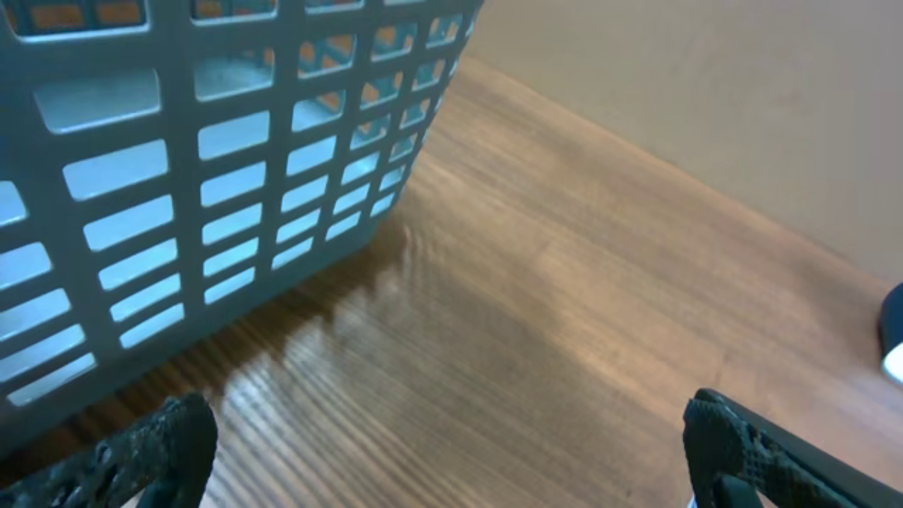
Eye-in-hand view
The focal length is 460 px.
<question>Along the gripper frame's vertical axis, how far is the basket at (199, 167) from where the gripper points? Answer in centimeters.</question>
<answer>up: 3.2 centimeters</answer>
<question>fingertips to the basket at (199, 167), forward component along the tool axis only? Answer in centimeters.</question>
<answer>7.7 centimeters</answer>
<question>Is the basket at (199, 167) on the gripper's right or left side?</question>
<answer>left</answer>
